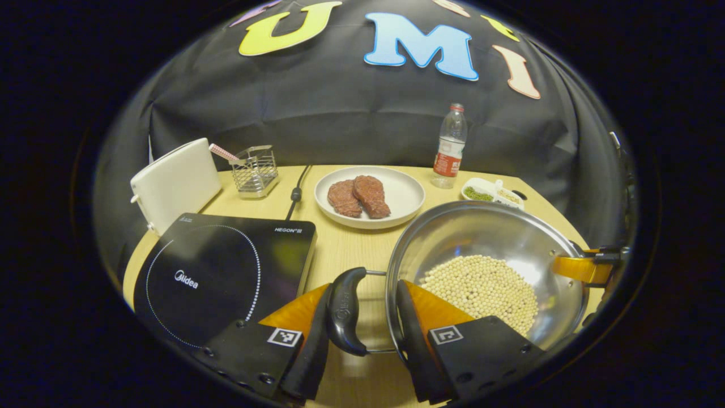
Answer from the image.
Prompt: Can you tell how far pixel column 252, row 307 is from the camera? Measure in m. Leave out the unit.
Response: 0.115

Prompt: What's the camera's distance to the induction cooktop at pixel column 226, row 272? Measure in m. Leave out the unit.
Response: 0.140

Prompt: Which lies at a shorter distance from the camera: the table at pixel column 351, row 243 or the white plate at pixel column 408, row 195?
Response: table

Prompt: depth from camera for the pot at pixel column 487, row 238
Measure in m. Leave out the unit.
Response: 0.220

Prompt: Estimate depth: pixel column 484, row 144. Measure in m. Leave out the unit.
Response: 0.447

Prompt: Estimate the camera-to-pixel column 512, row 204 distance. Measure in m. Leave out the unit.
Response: 0.314

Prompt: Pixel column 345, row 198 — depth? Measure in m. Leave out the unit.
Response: 0.335

